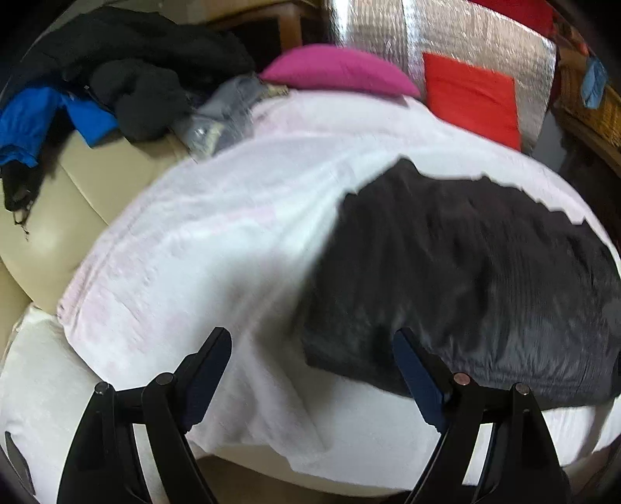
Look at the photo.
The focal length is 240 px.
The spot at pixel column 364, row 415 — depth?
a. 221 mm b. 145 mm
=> b
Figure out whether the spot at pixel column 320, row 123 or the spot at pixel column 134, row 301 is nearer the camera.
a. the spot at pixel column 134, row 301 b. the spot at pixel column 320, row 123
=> a
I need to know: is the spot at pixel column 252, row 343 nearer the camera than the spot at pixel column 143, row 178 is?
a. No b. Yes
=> b
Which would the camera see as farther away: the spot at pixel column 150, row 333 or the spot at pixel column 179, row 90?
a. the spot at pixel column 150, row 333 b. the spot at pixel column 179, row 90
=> b
